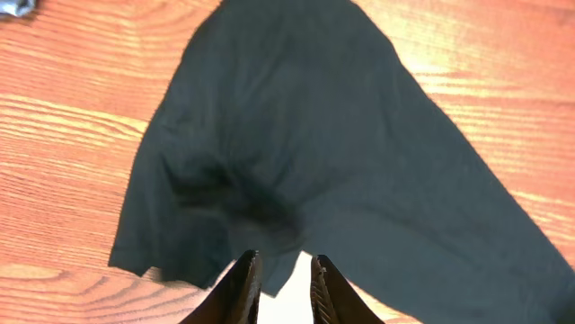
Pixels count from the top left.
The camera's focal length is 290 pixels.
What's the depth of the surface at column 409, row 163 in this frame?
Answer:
12.6 in
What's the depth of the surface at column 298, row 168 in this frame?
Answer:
12.1 in
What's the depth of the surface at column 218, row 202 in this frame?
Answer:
11.7 in
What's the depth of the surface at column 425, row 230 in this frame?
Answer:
12.8 in
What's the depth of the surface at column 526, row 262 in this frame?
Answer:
13.3 in
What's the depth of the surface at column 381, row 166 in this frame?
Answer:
12.5 in
